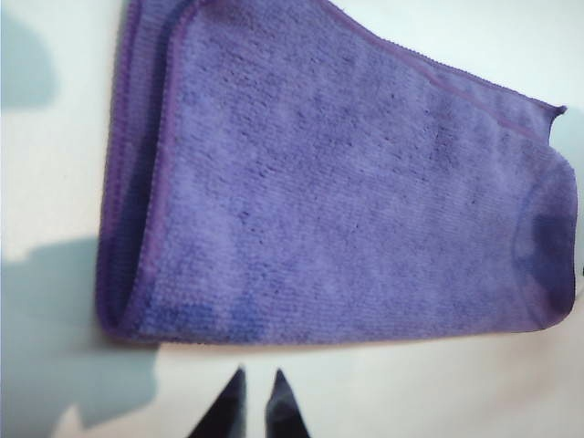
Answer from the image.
the surface at (283,109) depth estimate:
6.5 in
the surface at (536,224) depth estimate:
11.7 in
the surface at (531,71) depth estimate:
11.5 in
the surface at (415,349) depth estimate:
9.6 in
the surface at (193,14) depth estimate:
5.4 in
the surface at (387,167) depth estimate:
8.2 in
sensor-to-surface at (539,343) distance:
12.9 in
